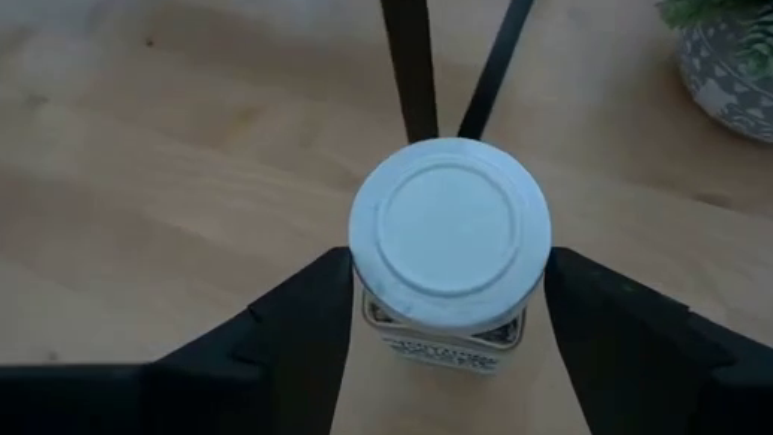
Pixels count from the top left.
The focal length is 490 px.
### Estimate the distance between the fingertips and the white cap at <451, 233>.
0.9 centimeters

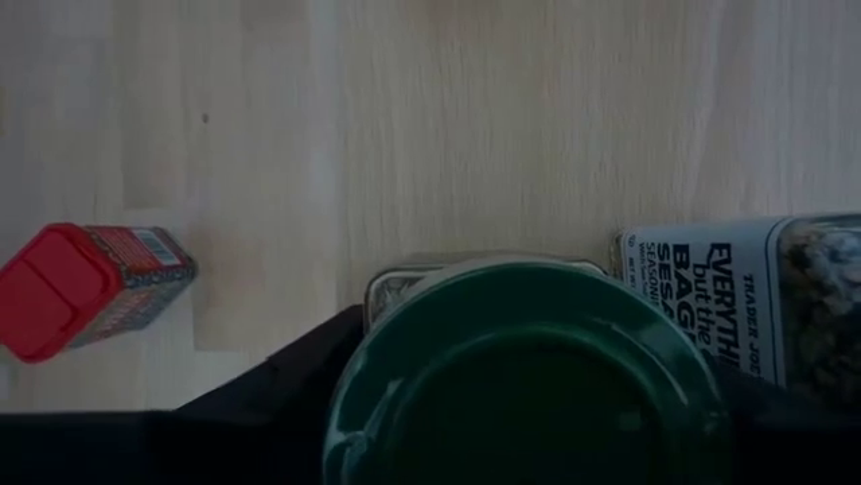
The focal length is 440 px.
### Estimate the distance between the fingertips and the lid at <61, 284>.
22.3 centimeters

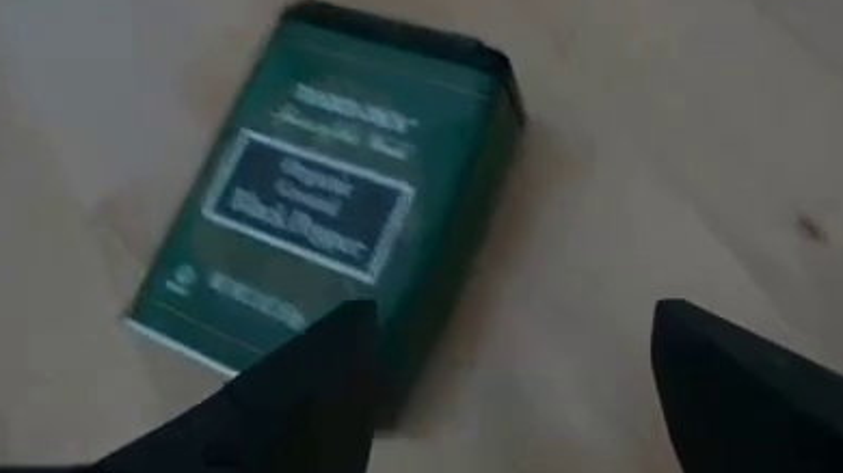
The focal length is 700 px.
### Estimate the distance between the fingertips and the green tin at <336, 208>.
5.3 centimeters

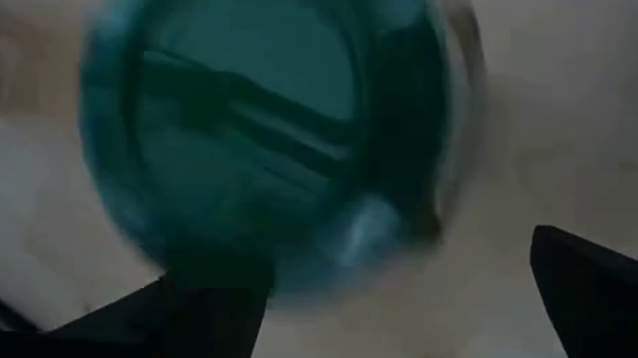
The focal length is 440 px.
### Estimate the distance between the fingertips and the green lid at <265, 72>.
5.3 centimeters

